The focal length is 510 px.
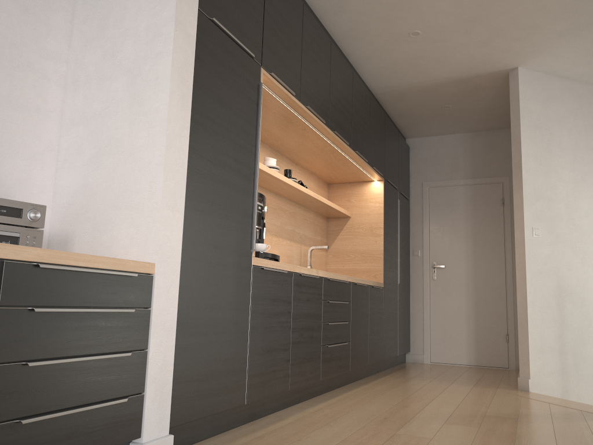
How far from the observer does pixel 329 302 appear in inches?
144

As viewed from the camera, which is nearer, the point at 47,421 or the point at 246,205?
the point at 47,421

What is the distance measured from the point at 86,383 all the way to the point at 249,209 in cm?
123

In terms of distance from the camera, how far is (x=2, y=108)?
6.76 ft

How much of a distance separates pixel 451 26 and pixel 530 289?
2.15m

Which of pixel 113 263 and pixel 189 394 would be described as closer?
pixel 113 263

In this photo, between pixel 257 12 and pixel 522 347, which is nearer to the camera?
pixel 257 12

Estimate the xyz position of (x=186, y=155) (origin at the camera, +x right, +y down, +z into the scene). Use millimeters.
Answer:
(-465, -282, 2165)

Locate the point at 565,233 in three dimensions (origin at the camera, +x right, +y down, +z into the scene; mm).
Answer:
(2283, 91, 4359)

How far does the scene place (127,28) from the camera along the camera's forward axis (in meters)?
2.23

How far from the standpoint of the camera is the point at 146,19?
7.20 feet

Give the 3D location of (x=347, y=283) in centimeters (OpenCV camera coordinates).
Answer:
(40, 48, 402)

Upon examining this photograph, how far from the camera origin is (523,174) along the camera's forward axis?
428 cm

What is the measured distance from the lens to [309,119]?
353 cm

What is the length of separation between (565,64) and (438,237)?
92.7 inches

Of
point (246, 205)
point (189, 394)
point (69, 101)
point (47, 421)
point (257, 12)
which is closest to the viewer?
point (47, 421)

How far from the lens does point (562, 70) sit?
14.7 ft

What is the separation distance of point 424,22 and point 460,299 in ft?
10.7

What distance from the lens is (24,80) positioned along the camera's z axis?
2155 millimetres

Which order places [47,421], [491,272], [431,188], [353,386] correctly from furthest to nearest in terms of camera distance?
1. [431,188]
2. [491,272]
3. [353,386]
4. [47,421]

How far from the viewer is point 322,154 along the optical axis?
4347mm

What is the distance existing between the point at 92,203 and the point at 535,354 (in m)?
3.54

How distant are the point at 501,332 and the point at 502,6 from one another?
349cm
